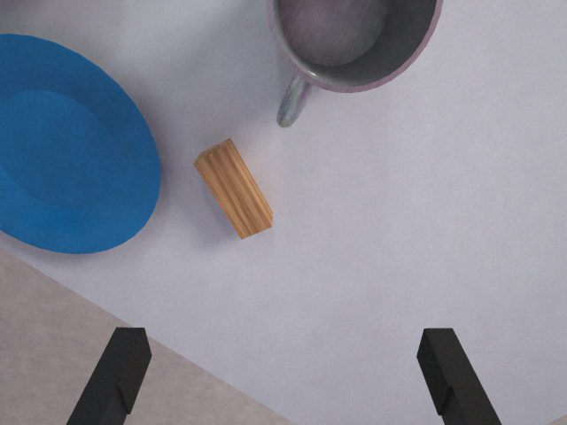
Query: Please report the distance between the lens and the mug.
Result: Roughly 10.5 inches.
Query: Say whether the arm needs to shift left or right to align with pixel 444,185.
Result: Right.
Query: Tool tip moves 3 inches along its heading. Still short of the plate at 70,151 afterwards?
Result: Yes.
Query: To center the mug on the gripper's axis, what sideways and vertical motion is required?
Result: Right by 1.8 inches / up by 3.3 inches.
